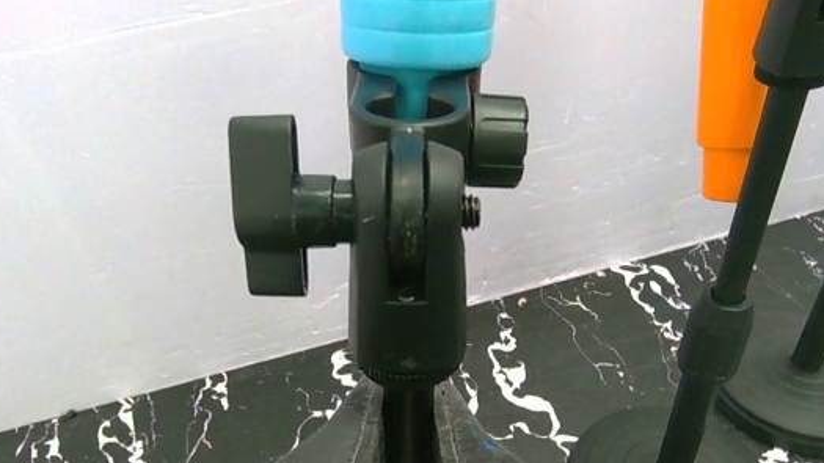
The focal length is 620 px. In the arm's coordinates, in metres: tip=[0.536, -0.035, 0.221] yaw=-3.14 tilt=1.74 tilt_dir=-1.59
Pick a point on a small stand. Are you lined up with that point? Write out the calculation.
Small stand: at (821, 402)
Where the gripper would land if it went straight down: (409, 392)
Error right in the picture ≈ 0.221 m
Error up in the picture ≈ 0.138 m
Picture right, in the arm's axes = (cos(yaw), sin(yaw)) = (cos(-3.14), sin(-3.14)) = (-1.000, -0.002)
Picture up, in the arm's axes = (-sin(yaw), cos(yaw)) = (0.002, -1.000)
Move = error right * picture right + error up * picture up = 0.221 * (-1.000, -0.002) + 0.138 * (0.002, -1.000) = (-0.221, -0.138) m
Goal = tip + move = (0.536, -0.035) + (-0.221, -0.138) = (0.315, -0.173) m
Distance to move = sqrt((-0.221)^2 + (-0.138)^2) = 0.261 m
Lined up (within 0.02 m)? 0.261 >= 0.02, so no
